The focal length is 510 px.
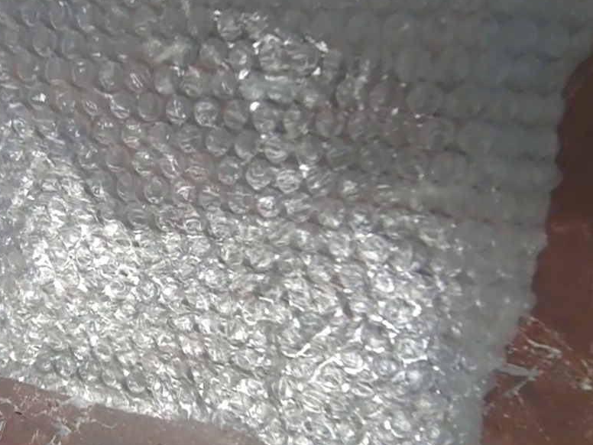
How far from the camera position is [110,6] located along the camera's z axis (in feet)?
0.604

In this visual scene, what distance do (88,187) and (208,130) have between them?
0.051 metres

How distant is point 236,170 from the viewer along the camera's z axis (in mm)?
196

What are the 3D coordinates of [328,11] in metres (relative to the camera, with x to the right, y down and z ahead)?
(0.008, -0.065, 0.187)

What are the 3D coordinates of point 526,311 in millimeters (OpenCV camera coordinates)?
(71, 28, 204)

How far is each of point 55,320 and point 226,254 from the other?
3.06 inches

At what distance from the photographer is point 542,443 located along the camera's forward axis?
21.5 centimetres

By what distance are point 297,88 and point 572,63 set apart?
0.080 m

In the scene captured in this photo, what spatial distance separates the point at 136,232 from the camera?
0.195 meters

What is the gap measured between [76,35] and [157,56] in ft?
0.106

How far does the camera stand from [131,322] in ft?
0.661

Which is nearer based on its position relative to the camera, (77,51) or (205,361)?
(77,51)

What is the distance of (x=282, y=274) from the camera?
20.2 cm

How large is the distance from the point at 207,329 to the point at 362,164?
0.080 meters

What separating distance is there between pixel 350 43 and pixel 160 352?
4.99 inches

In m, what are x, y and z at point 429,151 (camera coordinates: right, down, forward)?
(0.040, -0.022, 0.197)

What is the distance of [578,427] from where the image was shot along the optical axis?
214 mm

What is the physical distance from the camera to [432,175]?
7.82 inches

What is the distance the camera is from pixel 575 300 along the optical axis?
0.680 feet
